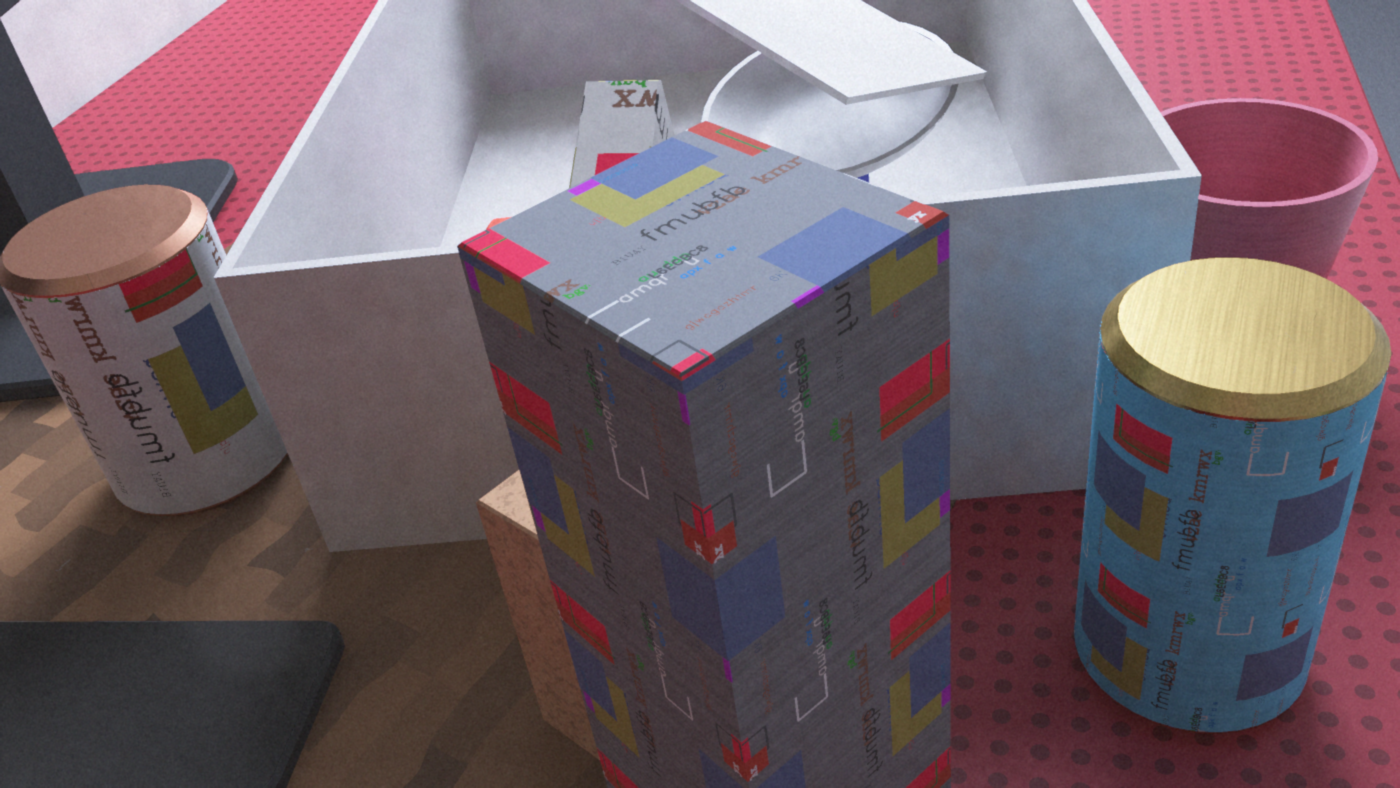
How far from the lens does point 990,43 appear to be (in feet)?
2.19

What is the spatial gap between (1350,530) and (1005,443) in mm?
114

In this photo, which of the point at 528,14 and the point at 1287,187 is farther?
the point at 528,14

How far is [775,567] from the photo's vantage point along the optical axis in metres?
0.23

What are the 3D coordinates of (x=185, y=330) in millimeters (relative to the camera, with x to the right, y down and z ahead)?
(-184, -23, 446)

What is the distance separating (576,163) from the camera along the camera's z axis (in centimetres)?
43.0

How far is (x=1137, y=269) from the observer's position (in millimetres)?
384

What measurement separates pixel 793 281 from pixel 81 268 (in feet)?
1.03

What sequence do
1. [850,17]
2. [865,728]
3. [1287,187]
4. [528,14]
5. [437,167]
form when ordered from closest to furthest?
1. [865,728]
2. [1287,187]
3. [850,17]
4. [437,167]
5. [528,14]

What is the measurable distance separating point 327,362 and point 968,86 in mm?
430

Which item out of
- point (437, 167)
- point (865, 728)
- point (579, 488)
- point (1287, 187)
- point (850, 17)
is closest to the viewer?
point (579, 488)

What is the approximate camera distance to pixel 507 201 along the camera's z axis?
0.66 meters

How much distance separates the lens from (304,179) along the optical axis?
0.46m

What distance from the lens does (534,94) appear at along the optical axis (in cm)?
76.6

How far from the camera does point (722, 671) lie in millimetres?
238

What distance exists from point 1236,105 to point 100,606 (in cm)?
46.8

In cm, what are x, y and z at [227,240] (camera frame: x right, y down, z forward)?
(-25.4, -8.2, 67.0)

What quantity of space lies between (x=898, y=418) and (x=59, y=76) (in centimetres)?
79.3

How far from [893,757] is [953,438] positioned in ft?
0.50

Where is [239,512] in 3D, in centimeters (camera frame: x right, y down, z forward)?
(-17.9, 4.6, 48.6)

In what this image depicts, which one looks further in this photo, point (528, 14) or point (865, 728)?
point (528, 14)

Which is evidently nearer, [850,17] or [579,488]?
[579,488]

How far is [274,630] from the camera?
1.381ft
